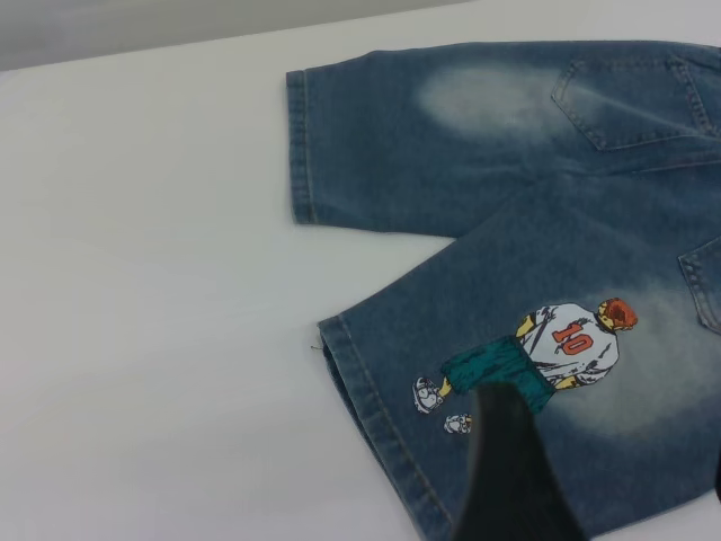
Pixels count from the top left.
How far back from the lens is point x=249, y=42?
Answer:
27.2 in
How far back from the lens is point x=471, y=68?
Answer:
25.7 in
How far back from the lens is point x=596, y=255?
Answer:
20.2 in
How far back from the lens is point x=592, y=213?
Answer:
21.0 in
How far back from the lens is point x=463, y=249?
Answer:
20.5 in
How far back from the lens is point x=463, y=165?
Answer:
22.7 in
